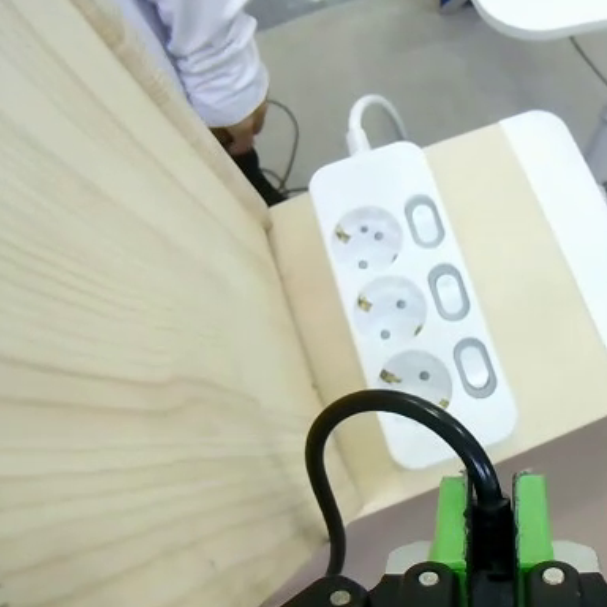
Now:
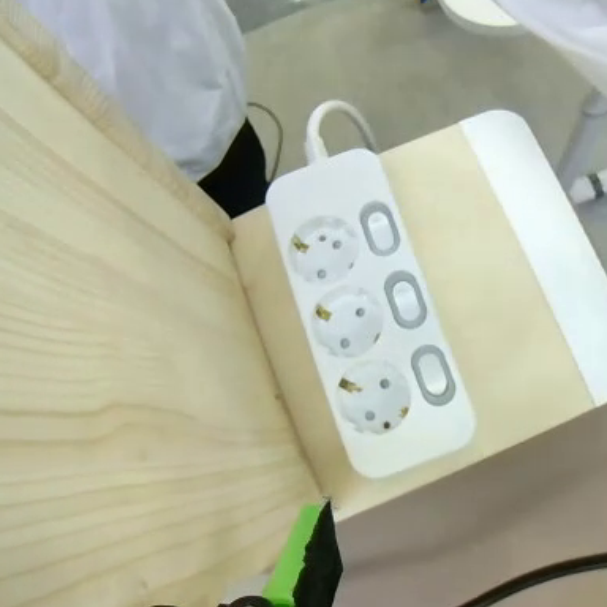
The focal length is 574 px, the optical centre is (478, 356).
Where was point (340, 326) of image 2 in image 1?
[380, 317]
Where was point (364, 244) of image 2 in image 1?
[408, 236]
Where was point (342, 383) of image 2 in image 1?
[382, 373]
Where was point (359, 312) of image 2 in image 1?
[400, 304]
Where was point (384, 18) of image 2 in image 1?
[403, 19]
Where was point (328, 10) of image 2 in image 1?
[346, 10]
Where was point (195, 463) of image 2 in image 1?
[251, 444]
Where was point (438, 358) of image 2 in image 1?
[480, 351]
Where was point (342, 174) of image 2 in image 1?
[386, 166]
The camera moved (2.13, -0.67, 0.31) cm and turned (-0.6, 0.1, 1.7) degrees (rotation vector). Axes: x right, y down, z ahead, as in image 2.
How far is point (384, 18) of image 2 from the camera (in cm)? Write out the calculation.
Same point in image 1: (403, 19)
Lens distortion: too large to triangulate
Estimated depth ≈ 143.9 cm
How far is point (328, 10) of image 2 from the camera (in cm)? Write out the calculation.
Same point in image 1: (346, 10)
Lens distortion: too large to triangulate
Estimated depth ≈ 144.0 cm
